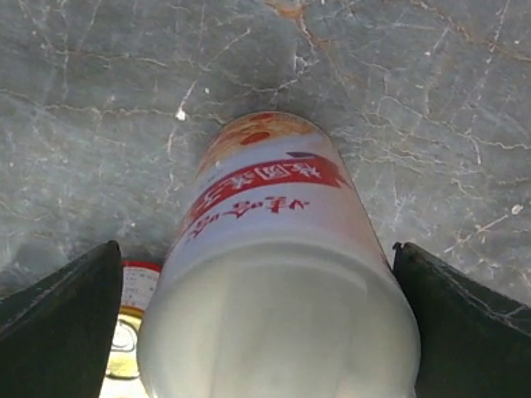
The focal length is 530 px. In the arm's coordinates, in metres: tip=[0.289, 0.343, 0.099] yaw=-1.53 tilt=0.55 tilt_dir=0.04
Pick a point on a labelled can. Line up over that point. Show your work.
Labelled can: pixel (279, 341)
Spot straight below the gripper: (255, 261)
Offset right in the image ≈ 0.005 m
Offset up in the image ≈ -0.002 m
Image right, in the arm's axes = (cos(yaw), sin(yaw)) = (cos(-1.53), sin(-1.53)) = (0.041, -0.999)
Image up, in the arm's axes = (-sin(yaw), cos(yaw)) = (0.999, 0.041)
Move = offset right * image right + offset up * image up = 0.005 * (0.041, -0.999) + (-0.002) * (0.999, 0.041) = (-0.002, -0.005) m
Target = tip + move = (0.289, 0.343) + (-0.002, -0.005) = (0.287, 0.338) m
Distance to move = sqrt((-0.002)^2 + (-0.005)^2) = 0.005 m
Already lined up (within 0.02 m)? 0.005 < 0.02, so yes
